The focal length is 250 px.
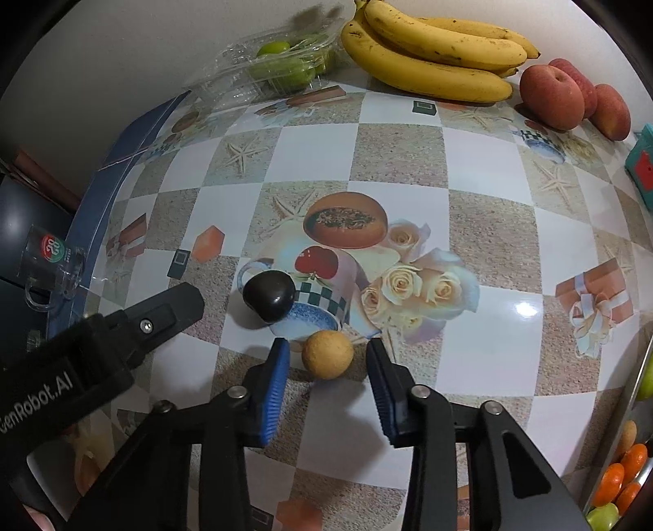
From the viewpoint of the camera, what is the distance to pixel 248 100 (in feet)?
0.76

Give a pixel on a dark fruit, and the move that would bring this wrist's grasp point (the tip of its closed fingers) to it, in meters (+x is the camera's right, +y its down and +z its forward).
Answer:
(269, 295), offset (-0.030, -0.029, -0.001)

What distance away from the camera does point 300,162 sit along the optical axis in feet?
0.57

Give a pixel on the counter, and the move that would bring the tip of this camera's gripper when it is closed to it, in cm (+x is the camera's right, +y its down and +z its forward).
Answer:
[490, 229], offset (10.1, -6.8, -0.1)

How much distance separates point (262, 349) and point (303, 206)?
0.315 ft

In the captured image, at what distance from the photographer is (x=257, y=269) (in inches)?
6.22

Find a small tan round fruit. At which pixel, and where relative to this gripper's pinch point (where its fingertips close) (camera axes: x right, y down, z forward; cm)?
(327, 354), offset (0.0, -0.2, -1.6)

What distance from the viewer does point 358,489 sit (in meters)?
0.11

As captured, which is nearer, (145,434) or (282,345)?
(145,434)

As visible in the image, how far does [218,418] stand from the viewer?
62mm

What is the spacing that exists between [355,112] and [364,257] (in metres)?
0.13

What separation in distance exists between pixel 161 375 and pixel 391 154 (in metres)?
0.24

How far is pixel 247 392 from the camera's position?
75mm

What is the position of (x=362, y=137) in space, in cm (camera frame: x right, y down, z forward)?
(2.8, -10.9, 16.8)

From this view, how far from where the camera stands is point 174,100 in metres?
0.32

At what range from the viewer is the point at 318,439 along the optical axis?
121mm

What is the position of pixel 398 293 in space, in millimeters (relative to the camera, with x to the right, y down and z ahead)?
(40, 7, 133)

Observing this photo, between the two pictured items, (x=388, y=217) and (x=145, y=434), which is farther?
(x=388, y=217)

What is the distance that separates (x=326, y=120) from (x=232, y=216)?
0.372 ft

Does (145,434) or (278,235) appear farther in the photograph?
(278,235)
